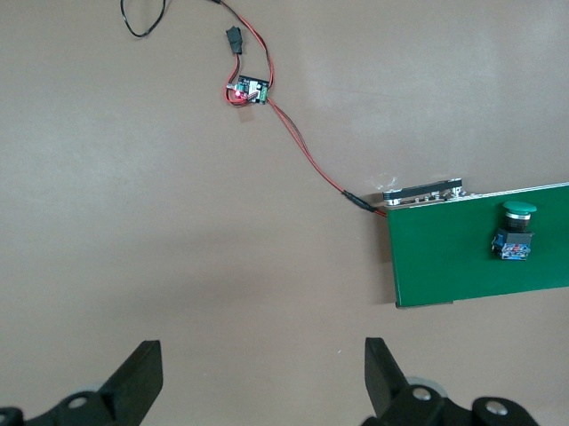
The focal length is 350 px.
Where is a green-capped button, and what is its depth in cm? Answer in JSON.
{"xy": [516, 208], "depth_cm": 46.9}
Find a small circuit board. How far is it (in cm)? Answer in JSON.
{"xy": [253, 89], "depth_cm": 53.2}
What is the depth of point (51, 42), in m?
0.552
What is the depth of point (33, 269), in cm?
61.7
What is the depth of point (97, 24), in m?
0.543
